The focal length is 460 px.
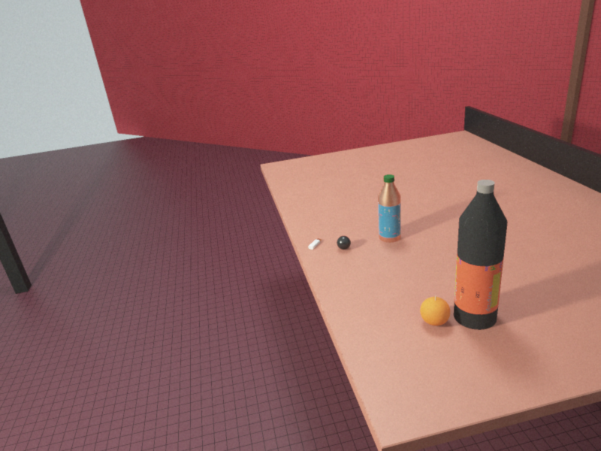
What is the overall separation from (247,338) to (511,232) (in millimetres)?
1153

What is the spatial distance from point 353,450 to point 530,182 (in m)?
1.064

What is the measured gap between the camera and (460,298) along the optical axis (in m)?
0.959

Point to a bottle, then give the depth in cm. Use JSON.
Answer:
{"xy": [389, 211], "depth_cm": 127.8}

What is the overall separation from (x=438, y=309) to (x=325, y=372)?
90.1cm

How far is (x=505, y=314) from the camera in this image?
0.997 meters

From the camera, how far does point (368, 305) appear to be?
1074mm

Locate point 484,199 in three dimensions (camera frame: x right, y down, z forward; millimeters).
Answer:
(342, -48, 861)

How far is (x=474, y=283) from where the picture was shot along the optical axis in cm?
91.8

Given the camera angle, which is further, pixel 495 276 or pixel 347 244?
pixel 347 244

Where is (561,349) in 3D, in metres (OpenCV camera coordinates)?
(0.501, 0.239, 0.890)

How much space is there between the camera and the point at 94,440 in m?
1.579

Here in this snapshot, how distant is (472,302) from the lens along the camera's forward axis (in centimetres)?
93.9

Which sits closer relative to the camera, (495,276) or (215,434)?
(495,276)

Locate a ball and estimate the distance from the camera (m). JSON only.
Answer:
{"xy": [343, 242], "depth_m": 1.288}

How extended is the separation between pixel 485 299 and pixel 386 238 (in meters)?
0.426

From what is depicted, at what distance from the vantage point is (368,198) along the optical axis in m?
1.611

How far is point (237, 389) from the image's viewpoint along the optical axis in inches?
67.71

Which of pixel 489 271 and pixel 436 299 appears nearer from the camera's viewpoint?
pixel 489 271
